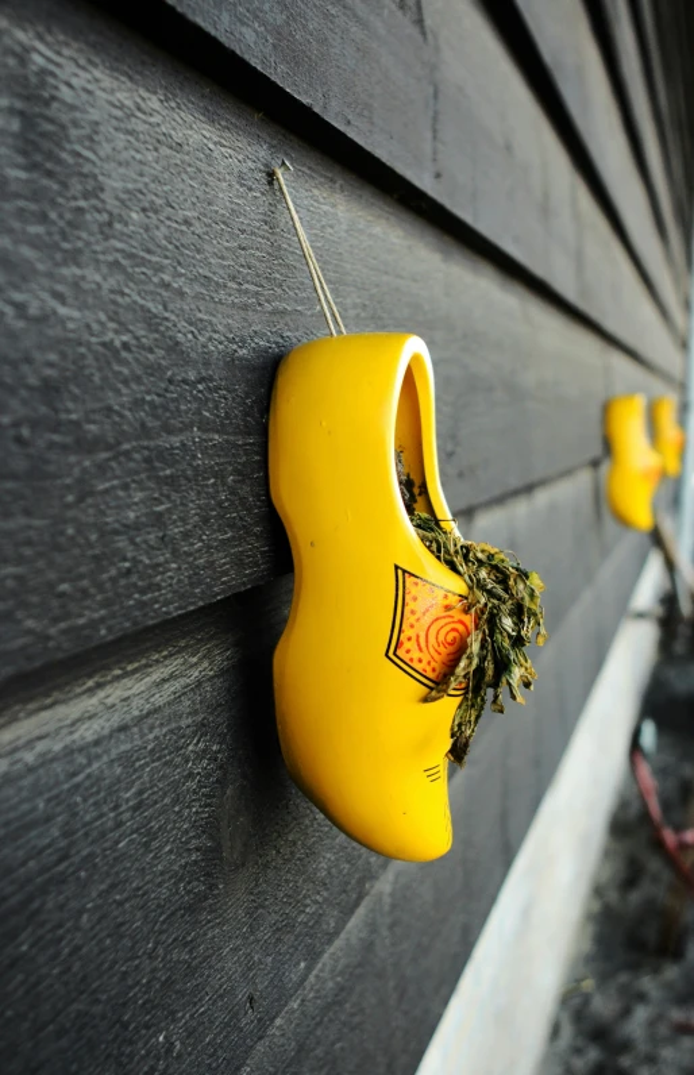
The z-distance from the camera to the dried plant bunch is 64 centimeters.
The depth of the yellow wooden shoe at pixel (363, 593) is 63 centimeters.
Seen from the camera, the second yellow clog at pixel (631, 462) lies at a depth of 205 centimeters.
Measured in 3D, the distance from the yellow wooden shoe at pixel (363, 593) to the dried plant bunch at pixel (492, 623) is 7 centimeters.
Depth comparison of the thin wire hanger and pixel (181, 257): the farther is the thin wire hanger.
